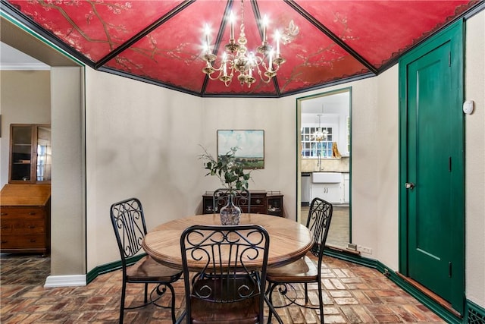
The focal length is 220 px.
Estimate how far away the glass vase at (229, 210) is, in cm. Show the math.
Opposite edges: (230, 193), (230, 225)
Real size ≈ 26.4 cm
Apparent size = 225 − 193 = 32 px
Depth = focal length × real size ÷ apparent size = 220 × 26.4 ÷ 32 = 181.5 cm
